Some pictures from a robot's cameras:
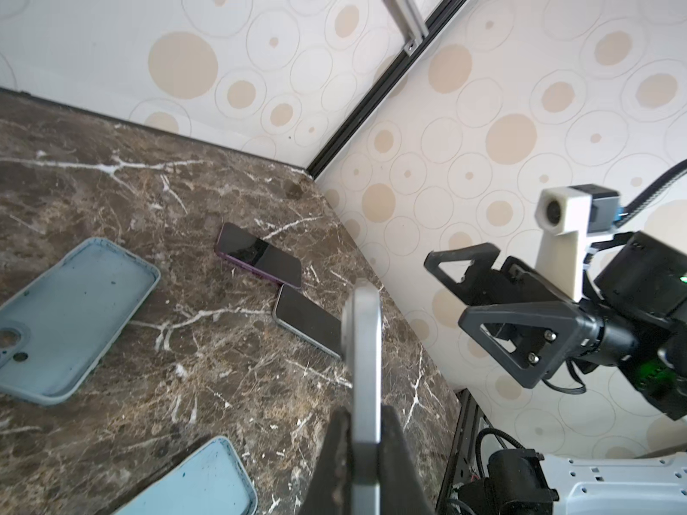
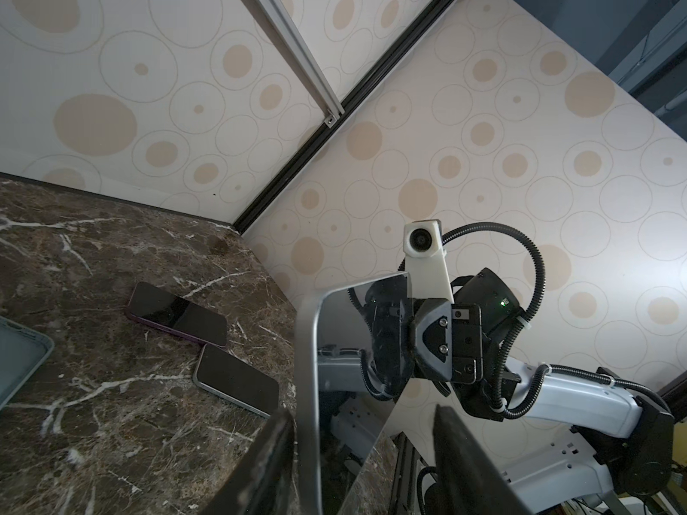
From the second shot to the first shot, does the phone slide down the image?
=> no
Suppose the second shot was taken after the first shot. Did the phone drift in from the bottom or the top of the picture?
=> the top
